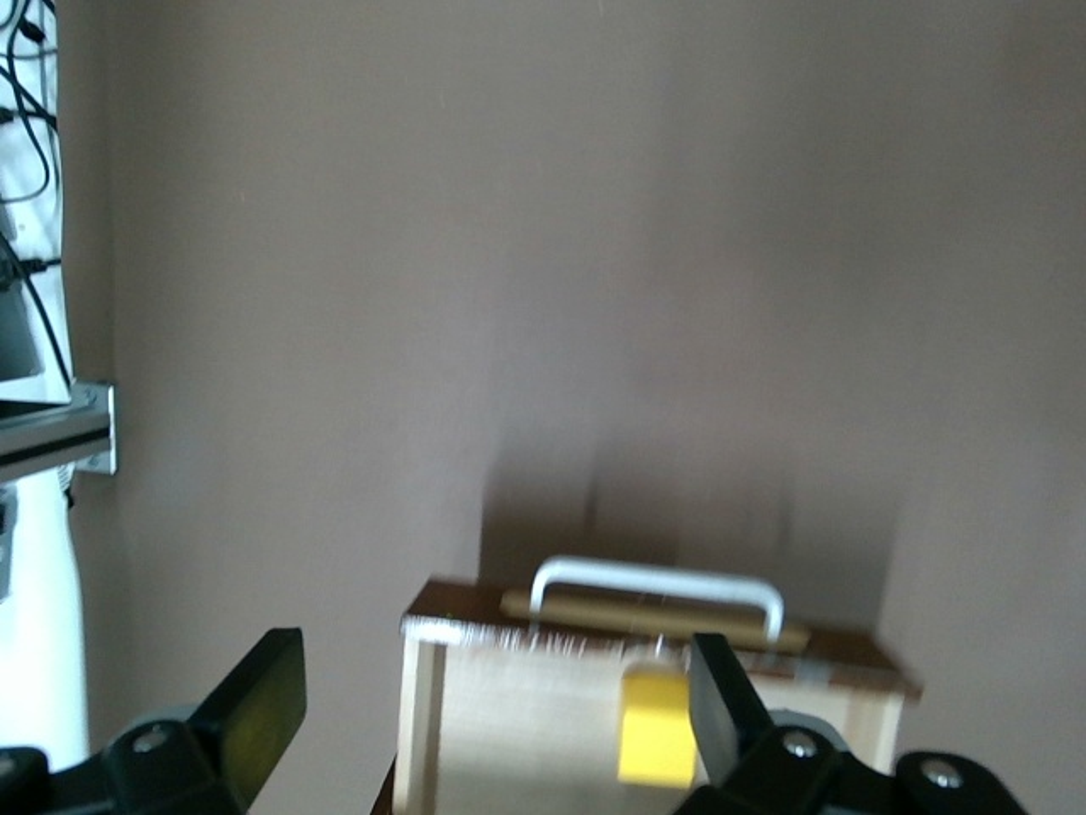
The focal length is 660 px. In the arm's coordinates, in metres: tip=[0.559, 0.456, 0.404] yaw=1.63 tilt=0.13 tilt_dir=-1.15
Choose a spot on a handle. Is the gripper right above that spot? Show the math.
Handle: at (660, 588)
Going straight down, the gripper lands at: (587, 402)
Offset right in the picture ~ 0.059 m
Offset up in the picture ~ -0.123 m
Picture right, in the arm's axes = (cos(yaw), sin(yaw)) = (cos(1.63), sin(1.63)) = (-0.059, 0.998)
Picture up, in the arm's axes = (-sin(yaw), cos(yaw)) = (-0.998, -0.059)
Move = offset right * picture right + offset up * picture up = 0.059 * (-0.059, 0.998) + (-0.123) * (-0.998, -0.059) = (0.119, 0.066) m
New position = tip + move = (0.559, 0.456) + (0.119, 0.066) = (0.678, 0.522) m
Distance to move = sqrt(0.119**2 + 0.066**2) = 0.136 m
Lined up (within 0.02 m)? 0.136 >= 0.02, so no
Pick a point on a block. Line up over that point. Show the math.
Block: at (657, 732)
Going straight down, the gripper lands at: (587, 402)
Offset right in the picture ~ 0.055 m
Offset up in the picture ~ -0.201 m
Picture right, in the arm's axes = (cos(yaw), sin(yaw)) = (cos(1.63), sin(1.63)) = (-0.059, 0.998)
Picture up, in the arm's axes = (-sin(yaw), cos(yaw)) = (-0.998, -0.059)
Move = offset right * picture right + offset up * picture up = 0.055 * (-0.059, 0.998) + (-0.201) * (-0.998, -0.059) = (0.197, 0.067) m
New position = tip + move = (0.559, 0.456) + (0.197, 0.067) = (0.756, 0.523) m
Distance to move = sqrt(0.197**2 + 0.067**2) = 0.208 m
Lined up already (within 0.02 m)? 0.208 >= 0.02, so no
